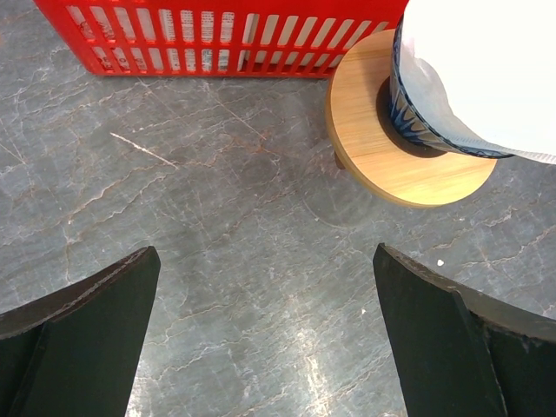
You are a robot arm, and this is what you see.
lens-to-spot at column 439, row 335 distance (centimeters) ... 9.4
distance from camera to the spot at column 220, row 97 (centimeters) ... 36.8
distance camera to the spot at column 331, row 184 (centimeters) ... 37.3
